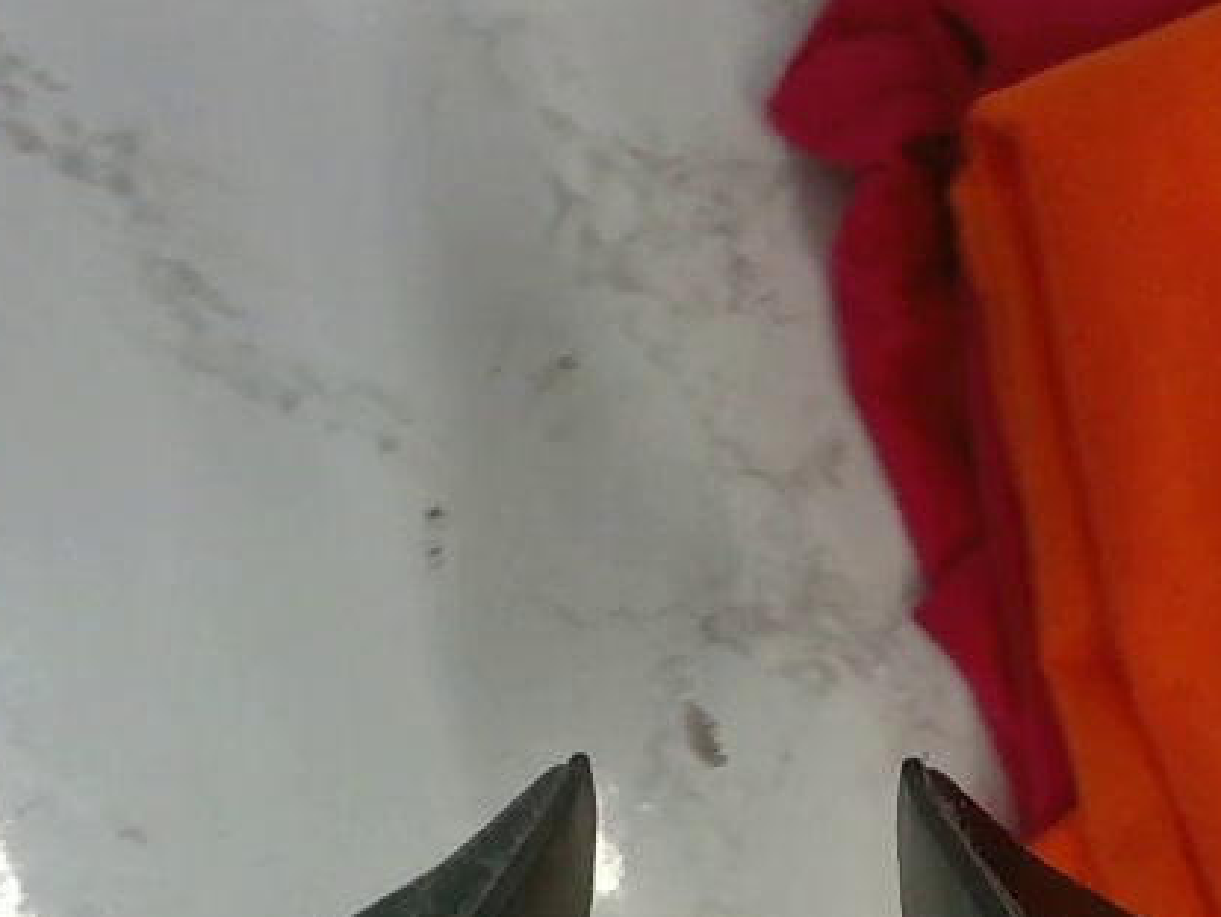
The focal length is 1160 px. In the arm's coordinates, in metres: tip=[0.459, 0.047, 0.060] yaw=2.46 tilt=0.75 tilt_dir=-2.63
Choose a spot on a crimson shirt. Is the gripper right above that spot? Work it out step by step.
Crimson shirt: pixel (895, 104)
Spot straight below the gripper: (653, 714)
Gap right in the image ≈ 0.030 m
Gap up in the image ≈ 0.091 m
Image right, in the arm's axes = (cos(yaw), sin(yaw)) = (cos(2.46), sin(2.46)) = (-0.777, 0.630)
Image up, in the arm's axes = (-sin(yaw), cos(yaw)) = (-0.630, -0.777)
Move = gap right × image right + gap up × image up = 0.030 × (-0.777, 0.630) + 0.091 × (-0.630, -0.777) = (-0.081, -0.052) m
Target = tip + move = (0.459, 0.047) + (-0.081, -0.052) = (0.378, -0.005) m
Length of the move = √((-0.081)² + (-0.052)²) = 0.096 m
Lined up (within 0.02 m)? 0.096 ≥ 0.02, so no
